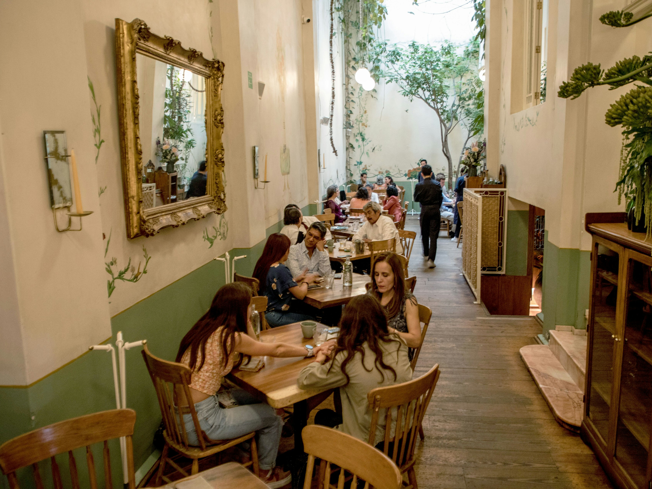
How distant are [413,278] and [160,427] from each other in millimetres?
2204

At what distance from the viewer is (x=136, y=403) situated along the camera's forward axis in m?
3.05

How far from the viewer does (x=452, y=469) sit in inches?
126

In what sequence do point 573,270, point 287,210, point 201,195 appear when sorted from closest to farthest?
1. point 201,195
2. point 573,270
3. point 287,210

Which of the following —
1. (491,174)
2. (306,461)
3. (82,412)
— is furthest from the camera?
(491,174)

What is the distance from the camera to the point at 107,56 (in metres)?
2.72

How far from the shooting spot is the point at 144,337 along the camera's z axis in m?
3.12

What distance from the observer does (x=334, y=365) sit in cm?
249

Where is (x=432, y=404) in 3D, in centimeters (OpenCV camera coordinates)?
(84, 126, 407)

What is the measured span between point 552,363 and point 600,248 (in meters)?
1.94

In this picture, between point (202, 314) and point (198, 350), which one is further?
point (202, 314)

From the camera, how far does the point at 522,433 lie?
3.59m

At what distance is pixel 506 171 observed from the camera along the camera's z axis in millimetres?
7517

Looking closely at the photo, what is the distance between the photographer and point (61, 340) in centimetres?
214

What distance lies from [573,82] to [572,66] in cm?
257

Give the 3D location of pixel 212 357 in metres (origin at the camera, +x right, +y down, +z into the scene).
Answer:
(-0.58, 0.58, 2.67)

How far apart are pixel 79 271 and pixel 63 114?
65 cm

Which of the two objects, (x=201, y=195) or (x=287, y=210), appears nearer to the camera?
(x=201, y=195)

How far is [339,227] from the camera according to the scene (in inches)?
319

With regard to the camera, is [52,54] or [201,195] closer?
[52,54]

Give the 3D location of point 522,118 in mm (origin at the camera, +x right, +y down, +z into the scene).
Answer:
(2472, -1582, 6450)

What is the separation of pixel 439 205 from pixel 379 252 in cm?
358

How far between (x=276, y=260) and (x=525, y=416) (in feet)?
7.33
